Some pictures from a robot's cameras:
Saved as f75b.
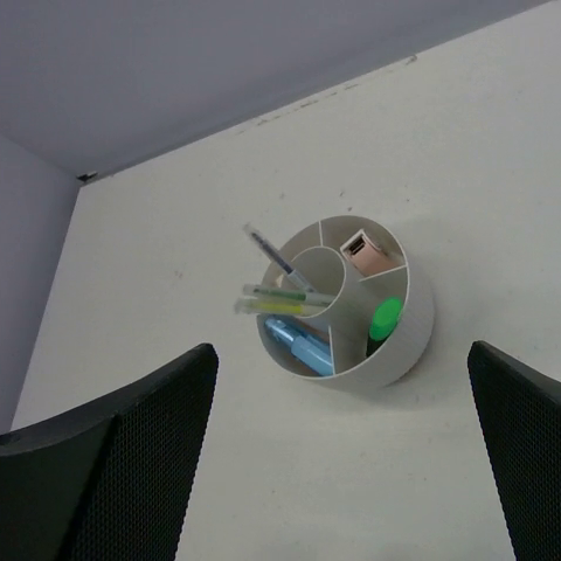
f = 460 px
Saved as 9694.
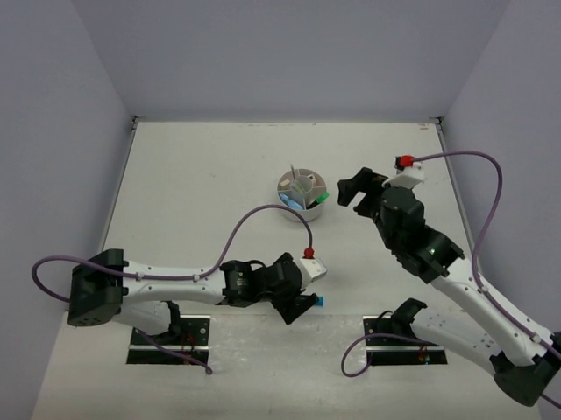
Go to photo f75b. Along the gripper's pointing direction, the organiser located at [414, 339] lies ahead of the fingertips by 5.1 inches.
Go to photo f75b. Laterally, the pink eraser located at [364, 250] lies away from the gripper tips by 0.7 inches right.
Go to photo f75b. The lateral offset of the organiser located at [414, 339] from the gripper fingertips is 2.2 inches right.
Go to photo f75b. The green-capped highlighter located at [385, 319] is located 8.9 inches from the end effector's fingertips.
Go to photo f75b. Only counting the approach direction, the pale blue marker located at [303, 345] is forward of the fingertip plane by 5.2 inches.
